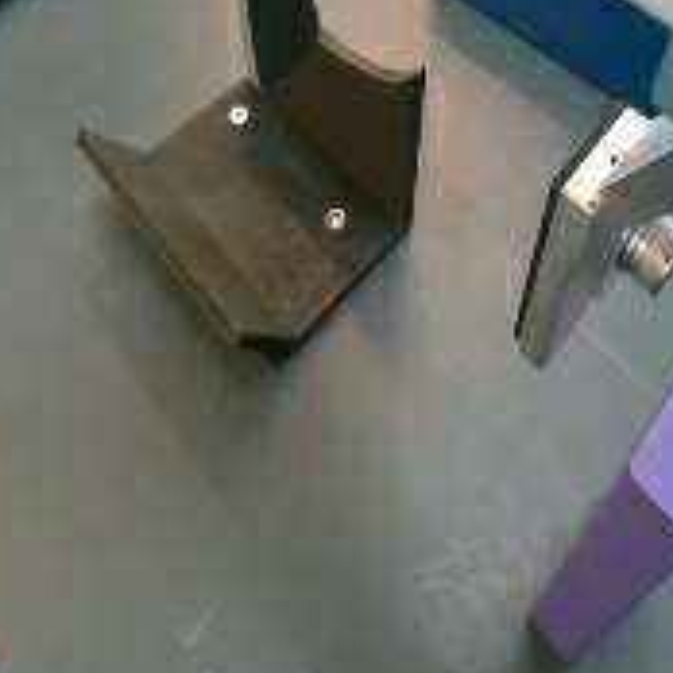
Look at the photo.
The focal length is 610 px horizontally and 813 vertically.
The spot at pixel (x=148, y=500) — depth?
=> 0.248 meters
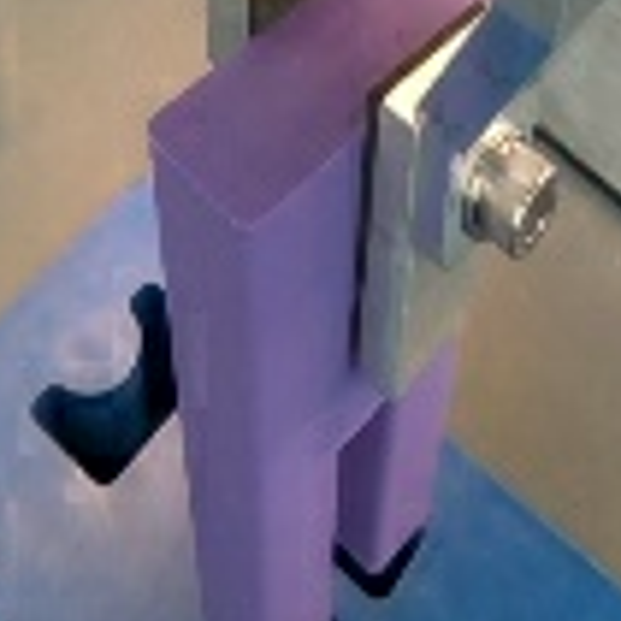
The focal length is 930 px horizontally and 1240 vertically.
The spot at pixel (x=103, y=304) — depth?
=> 0.277 meters
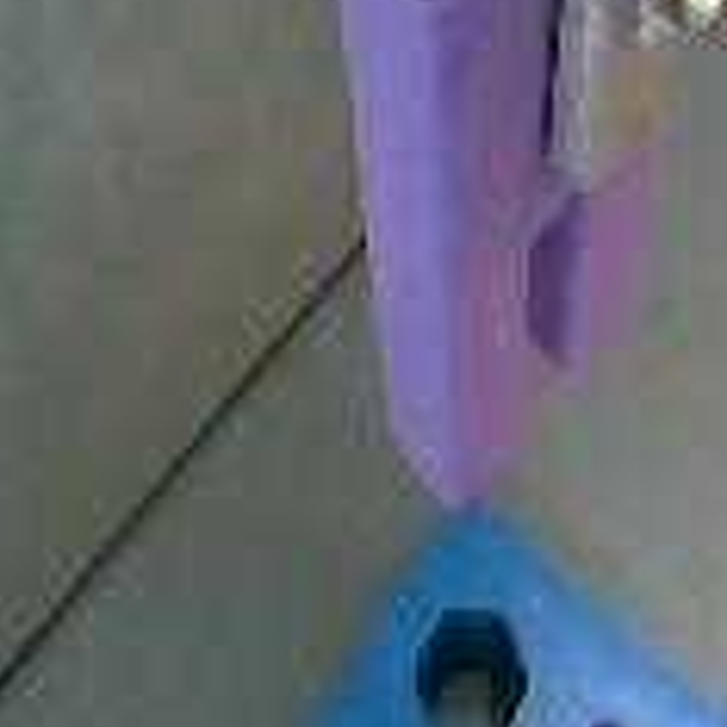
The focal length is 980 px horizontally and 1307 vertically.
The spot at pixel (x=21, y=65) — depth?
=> 0.427 meters
